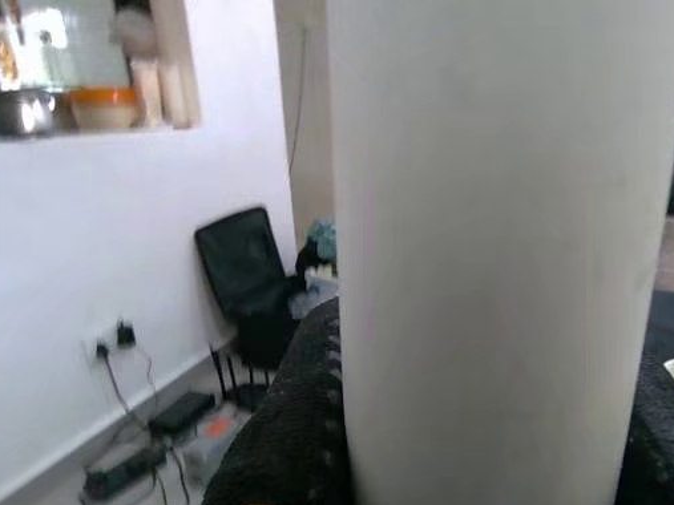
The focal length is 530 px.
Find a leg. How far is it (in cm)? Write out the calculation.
Pixel: (499, 291)
Edges: (342, 318), (646, 318)
Size in the image = 646 - 342 = 304 px
Real size: about 3.3 cm
Depth = focal length * real size / size in the image = 530 * 3.3 / 304 = 5.8 cm
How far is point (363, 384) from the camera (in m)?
0.057
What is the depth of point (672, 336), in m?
0.461
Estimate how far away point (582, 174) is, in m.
0.055
